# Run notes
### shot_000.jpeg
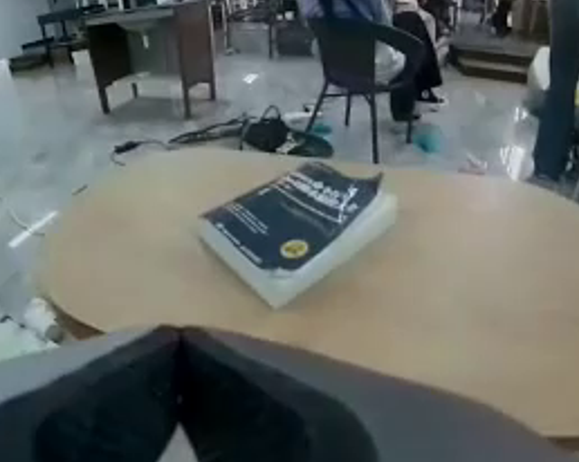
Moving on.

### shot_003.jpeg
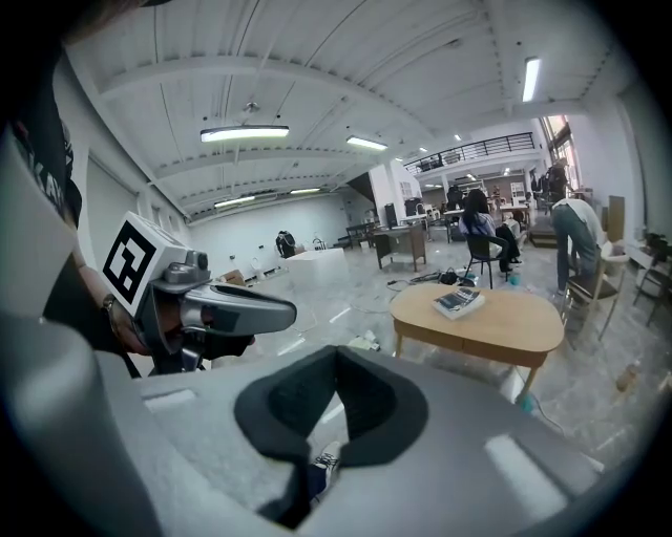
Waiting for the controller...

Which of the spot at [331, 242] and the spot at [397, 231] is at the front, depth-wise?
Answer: The spot at [397, 231].
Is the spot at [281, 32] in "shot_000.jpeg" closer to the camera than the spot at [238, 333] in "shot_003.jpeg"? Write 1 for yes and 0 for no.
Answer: 0
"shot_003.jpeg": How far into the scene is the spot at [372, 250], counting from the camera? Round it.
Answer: 5.0 meters.
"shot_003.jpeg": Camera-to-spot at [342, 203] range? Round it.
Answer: 5.4 meters.
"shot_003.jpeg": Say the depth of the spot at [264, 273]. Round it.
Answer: 5.3 meters.
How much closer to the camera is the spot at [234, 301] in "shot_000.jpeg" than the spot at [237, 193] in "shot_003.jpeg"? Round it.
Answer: 3.3 meters.
